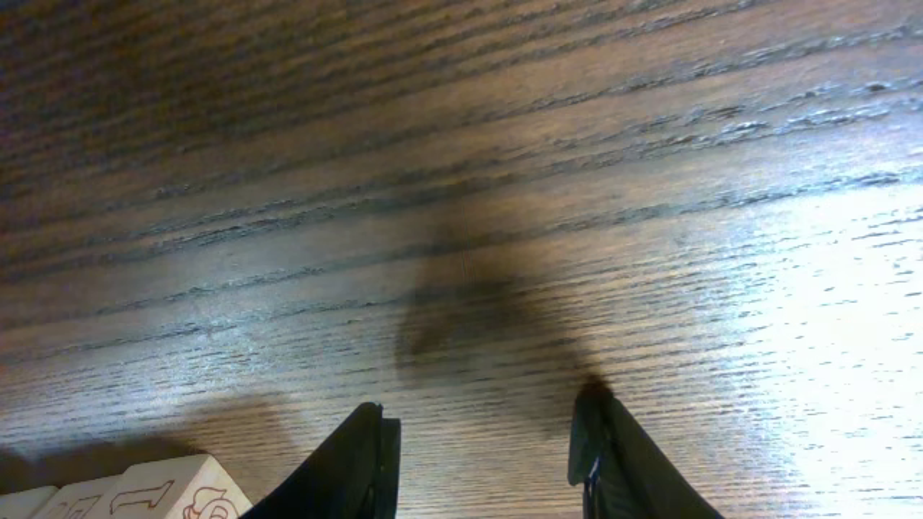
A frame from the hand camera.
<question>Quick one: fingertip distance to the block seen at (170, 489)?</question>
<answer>About 8 centimetres.</answer>
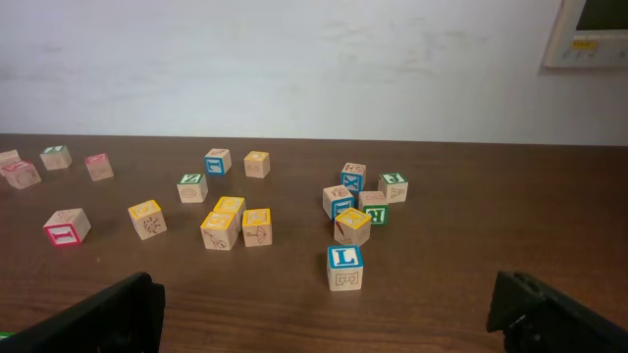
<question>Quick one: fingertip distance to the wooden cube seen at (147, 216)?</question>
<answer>About 34 centimetres.</answer>
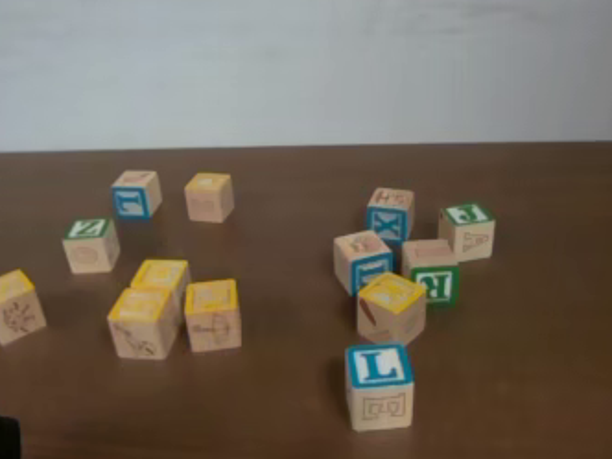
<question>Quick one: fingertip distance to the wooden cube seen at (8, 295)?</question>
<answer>About 34 centimetres.</answer>
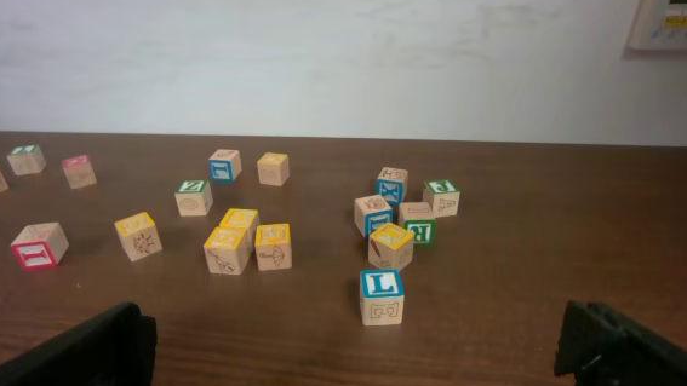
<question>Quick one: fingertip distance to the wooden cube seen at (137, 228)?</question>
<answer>About 34 centimetres.</answer>
